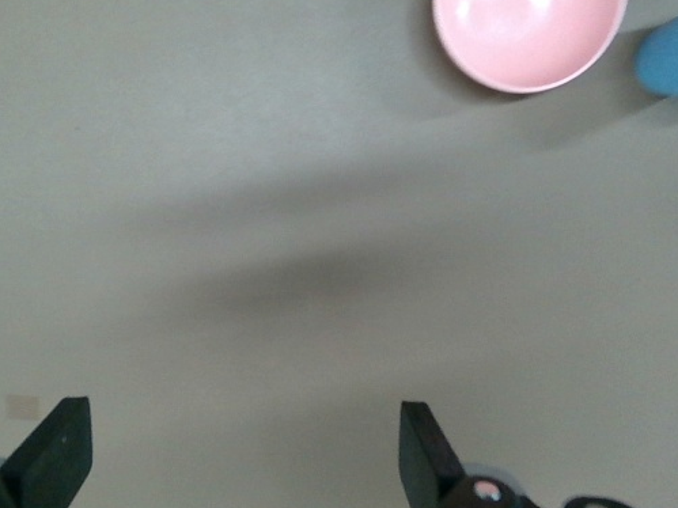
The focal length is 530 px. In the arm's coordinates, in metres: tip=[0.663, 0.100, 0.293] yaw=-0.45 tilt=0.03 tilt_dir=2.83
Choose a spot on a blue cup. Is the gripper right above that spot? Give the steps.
Blue cup: at (675, 65)
Where the gripper would land: (278, 249)
Offset right in the image ≈ 0.294 m
Offset up in the image ≈ 0.142 m
Image right, in the arm's axes = (cos(yaw), sin(yaw)) = (cos(-0.45), sin(-0.45)) = (0.900, -0.435)
Image up, in the arm's axes = (-sin(yaw), cos(yaw)) = (0.435, 0.900)
Move = offset right × image right + offset up × image up = 0.294 × (0.900, -0.435) + 0.142 × (0.435, 0.900) = (0.326, 0.000) m
Target = tip + move = (0.663, 0.100) + (0.326, 0.000) = (0.989, 0.100) m
Distance to move = √(0.326² + 0.000²) = 0.326 m
Lined up (within 0.02 m)? 0.326 ≥ 0.02, so no
